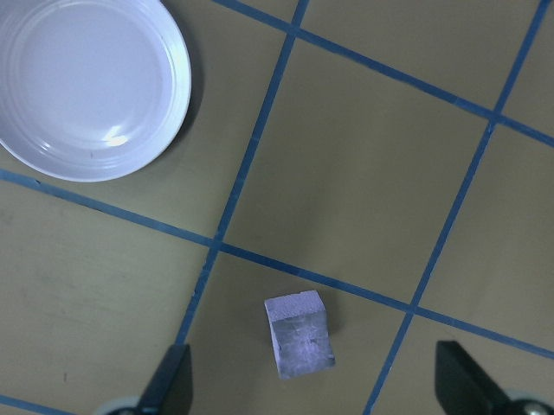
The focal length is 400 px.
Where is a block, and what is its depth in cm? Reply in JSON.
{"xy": [297, 316], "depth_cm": 39.2}
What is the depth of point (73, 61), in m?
0.388
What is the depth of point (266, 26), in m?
0.406
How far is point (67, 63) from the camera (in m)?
0.388
